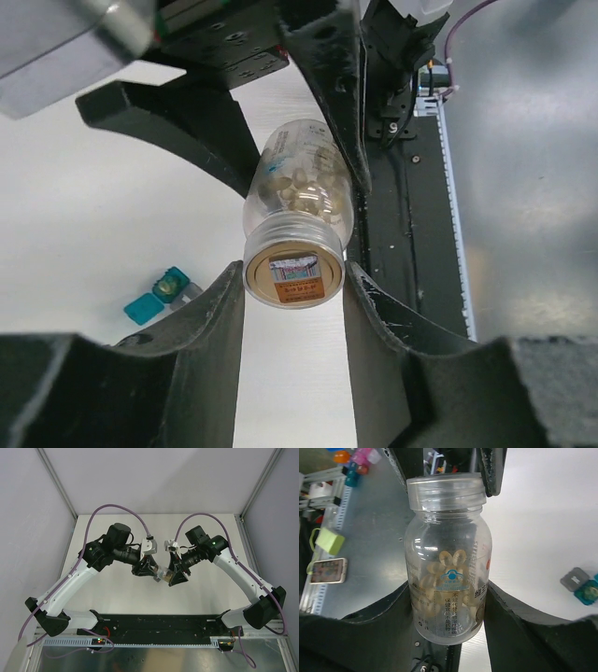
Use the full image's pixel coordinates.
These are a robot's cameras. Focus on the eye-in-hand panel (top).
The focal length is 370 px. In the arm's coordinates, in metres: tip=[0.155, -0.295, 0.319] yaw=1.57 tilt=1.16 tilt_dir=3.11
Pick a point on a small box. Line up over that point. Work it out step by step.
Small box: pixel (169, 283)
Going straight down, the gripper lands at: (298, 269)
Error right in the image ≈ -0.136 m
Error up in the image ≈ 0.030 m (measured in the arm's xy plane; from this camera angle, the point appears below the landing spot)
Image right, in the arm's axes = (cos(yaw), sin(yaw)) = (cos(1.57), sin(1.57)) = (0.001, 1.000)
Image up, in the arm's axes = (-sin(yaw), cos(yaw)) = (-1.000, 0.001)
Move = error right × image right + error up × image up = -0.136 × (0.001, 1.000) + 0.030 × (-1.000, 0.001) = (-0.030, -0.136) m
New position = tip + move = (0.155, -0.295) + (-0.030, -0.136) = (0.125, -0.431) m
Length of the move = √((-0.030)² + (-0.136)²) = 0.139 m
Lined up before moving (within 0.02 m)? 0.139 ≥ 0.02, so no
